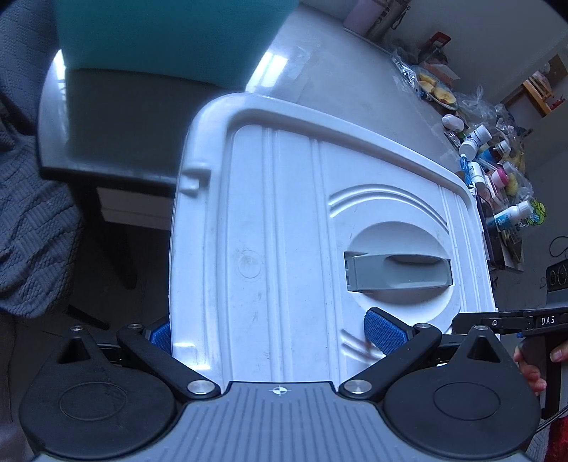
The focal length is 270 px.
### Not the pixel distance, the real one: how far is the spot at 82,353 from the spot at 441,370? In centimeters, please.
Somewhere around 12.1cm.

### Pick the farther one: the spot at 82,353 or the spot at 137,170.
I think the spot at 137,170.

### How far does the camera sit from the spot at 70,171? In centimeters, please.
About 16.1cm.

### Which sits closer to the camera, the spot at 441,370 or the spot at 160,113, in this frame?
Should be the spot at 441,370.

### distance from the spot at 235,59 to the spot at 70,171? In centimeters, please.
Straight line: 20.3cm.

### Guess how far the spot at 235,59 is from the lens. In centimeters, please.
Close to 23.7cm.

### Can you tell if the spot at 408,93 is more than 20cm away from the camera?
yes

